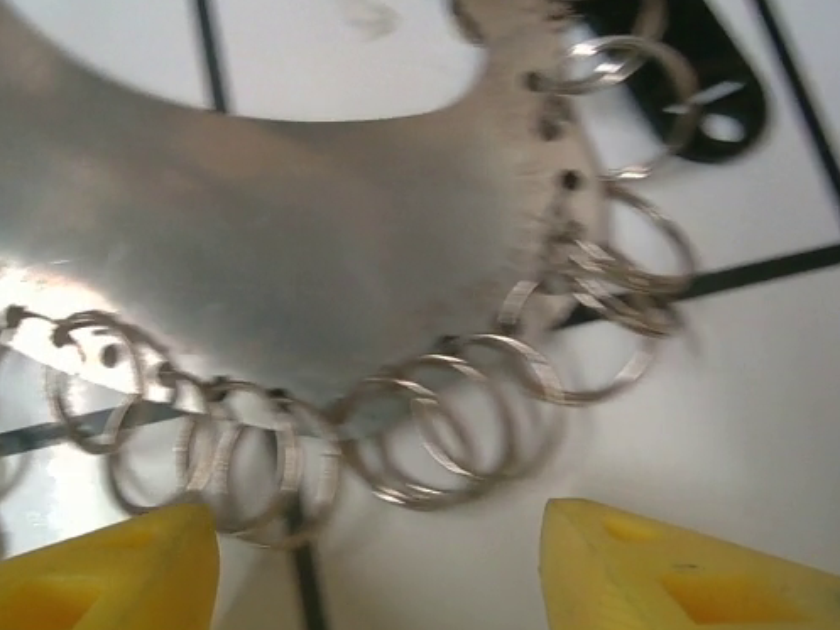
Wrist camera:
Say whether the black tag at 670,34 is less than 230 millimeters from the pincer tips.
yes
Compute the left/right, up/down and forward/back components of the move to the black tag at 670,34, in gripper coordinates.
52 millimeters to the right, 61 millimeters up, 58 millimeters forward
